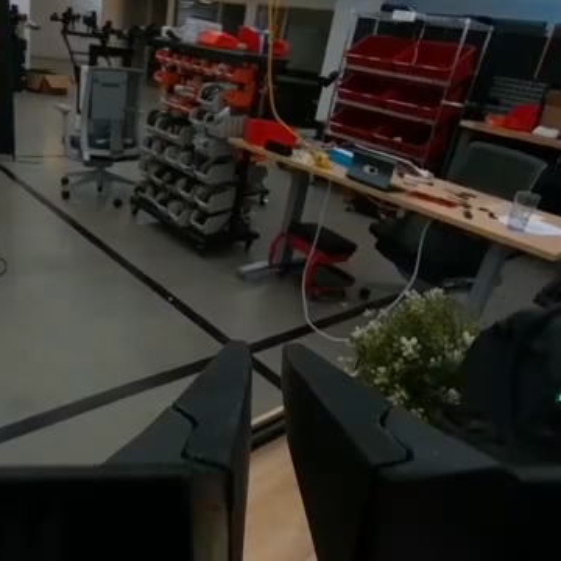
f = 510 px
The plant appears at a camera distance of 509 millimetres.
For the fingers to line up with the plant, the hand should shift 180 millimetres right.
